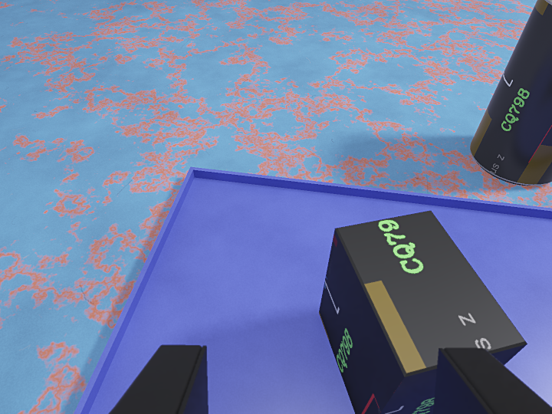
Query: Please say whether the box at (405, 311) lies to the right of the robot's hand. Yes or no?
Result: yes
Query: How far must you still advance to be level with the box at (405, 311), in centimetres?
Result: roughly 4.6 centimetres
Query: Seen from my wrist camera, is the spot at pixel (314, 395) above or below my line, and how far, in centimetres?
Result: 6.4 centimetres down
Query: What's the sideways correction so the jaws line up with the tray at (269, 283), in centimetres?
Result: 1.5 centimetres left
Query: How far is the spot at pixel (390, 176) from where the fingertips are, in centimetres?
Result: roughly 22.8 centimetres
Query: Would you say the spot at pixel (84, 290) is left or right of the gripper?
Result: left
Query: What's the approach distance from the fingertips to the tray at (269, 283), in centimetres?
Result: roughly 13.3 centimetres
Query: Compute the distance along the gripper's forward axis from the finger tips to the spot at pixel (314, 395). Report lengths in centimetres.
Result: roughly 8.4 centimetres
